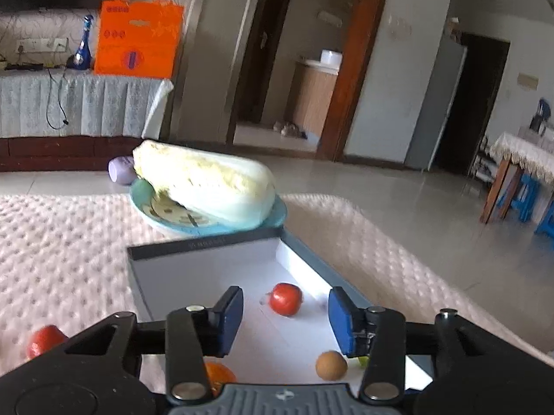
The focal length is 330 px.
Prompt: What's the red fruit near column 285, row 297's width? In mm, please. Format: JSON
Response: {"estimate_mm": 29}

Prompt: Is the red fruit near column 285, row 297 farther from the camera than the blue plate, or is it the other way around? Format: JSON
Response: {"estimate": "blue plate"}

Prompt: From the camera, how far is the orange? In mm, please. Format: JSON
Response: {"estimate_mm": 186}

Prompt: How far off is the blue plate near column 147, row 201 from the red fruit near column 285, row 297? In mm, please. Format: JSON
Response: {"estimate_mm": 231}

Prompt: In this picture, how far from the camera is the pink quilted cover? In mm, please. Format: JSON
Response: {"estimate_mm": 251}

